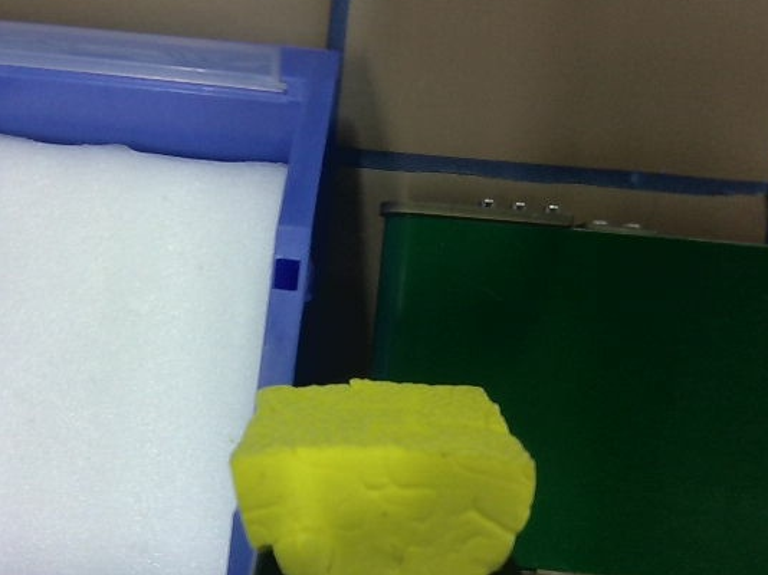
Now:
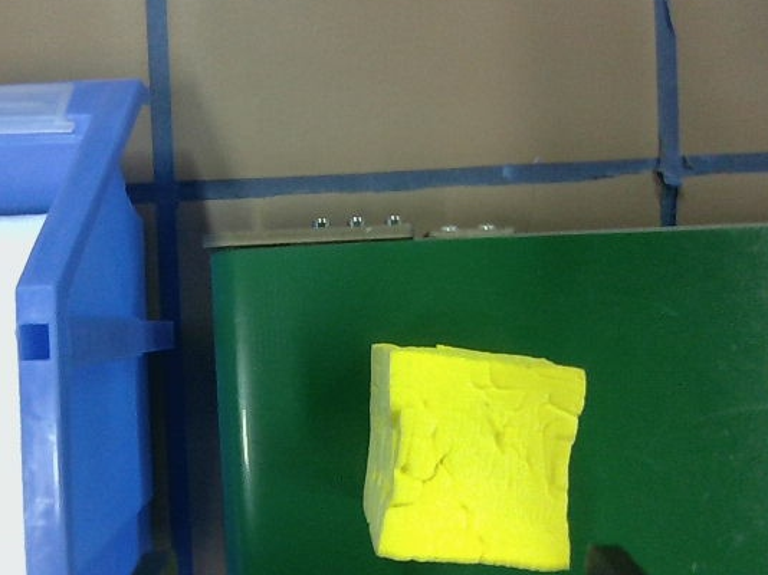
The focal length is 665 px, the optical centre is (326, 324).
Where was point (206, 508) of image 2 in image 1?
hidden
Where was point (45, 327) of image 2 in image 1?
moved
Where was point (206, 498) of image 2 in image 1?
hidden
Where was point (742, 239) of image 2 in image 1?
out of view
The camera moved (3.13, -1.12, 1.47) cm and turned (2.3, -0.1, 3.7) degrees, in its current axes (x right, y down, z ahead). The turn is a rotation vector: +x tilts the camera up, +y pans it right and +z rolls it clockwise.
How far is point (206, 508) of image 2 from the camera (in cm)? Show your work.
In image 1: hidden, so can't triangulate
Estimated depth: about 32.3 cm
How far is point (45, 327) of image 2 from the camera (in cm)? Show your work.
In image 1: it moved, so can't triangulate
Estimated depth: about 19.8 cm
